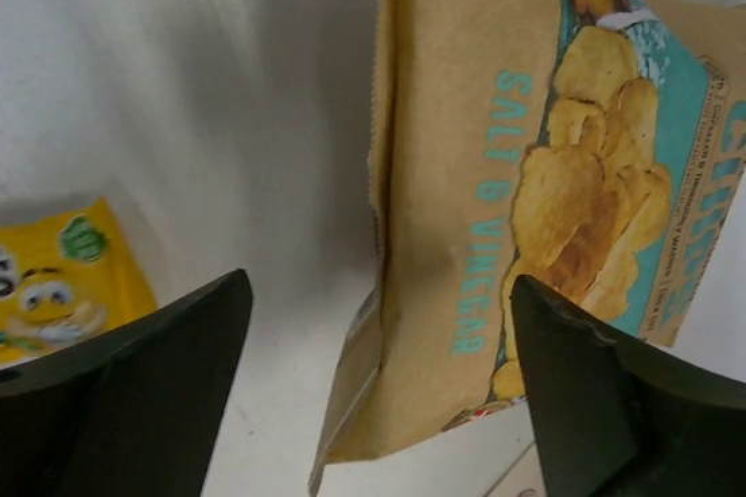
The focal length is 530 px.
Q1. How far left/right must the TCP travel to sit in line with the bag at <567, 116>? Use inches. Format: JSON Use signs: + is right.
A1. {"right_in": 2.3}

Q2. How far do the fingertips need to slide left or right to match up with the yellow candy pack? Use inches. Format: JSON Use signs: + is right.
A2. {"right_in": -4.1}

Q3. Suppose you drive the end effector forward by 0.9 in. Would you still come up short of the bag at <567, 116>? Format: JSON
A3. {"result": true}

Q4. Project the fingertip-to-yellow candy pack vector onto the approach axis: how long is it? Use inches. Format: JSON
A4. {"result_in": 0.4}

